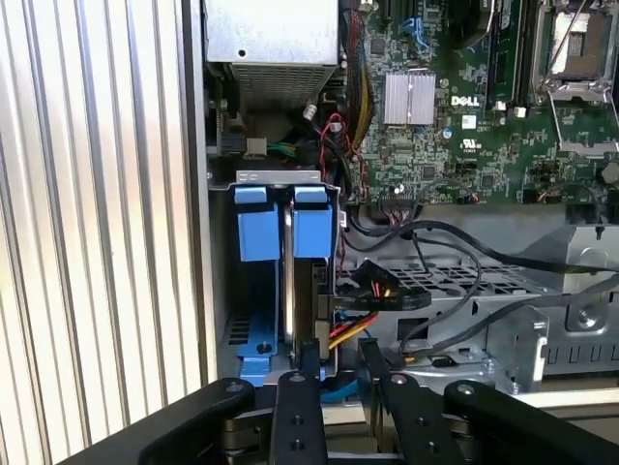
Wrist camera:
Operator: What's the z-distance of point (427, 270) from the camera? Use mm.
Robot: 354
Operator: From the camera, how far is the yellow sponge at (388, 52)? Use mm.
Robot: no yellow sponge visible
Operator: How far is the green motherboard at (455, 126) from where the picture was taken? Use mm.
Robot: 343
